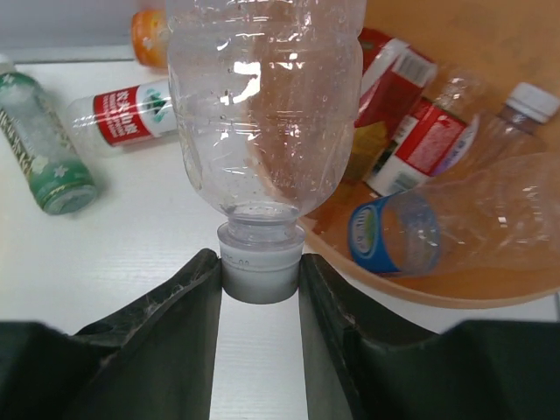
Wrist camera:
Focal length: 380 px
<question>If the white cap at (538,104) slid a bit rightward in the camera's view, would the room between it and the gripper become larger or smaller? Format: JSON</question>
<answer>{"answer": "larger"}</answer>
<question>If the right side of the image is trimmed away right up to the gripper, is the white cap at (538,104) removed? Format: JSON</question>
<answer>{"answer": "yes"}</answer>
<question>To slide the bin at (559,44) to the horizontal centre of the photo, which way should it move, left or right? Format: JSON</question>
<answer>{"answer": "left"}</answer>
